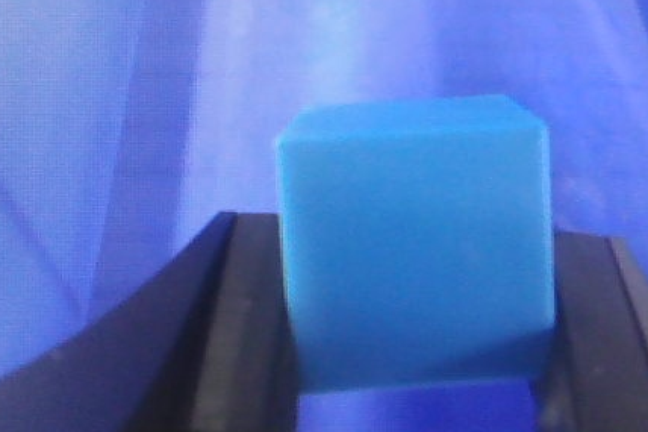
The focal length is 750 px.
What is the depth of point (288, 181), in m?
0.09
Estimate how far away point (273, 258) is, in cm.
10.4
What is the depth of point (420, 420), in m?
0.31
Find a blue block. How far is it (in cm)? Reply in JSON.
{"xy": [417, 199], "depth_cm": 9.4}
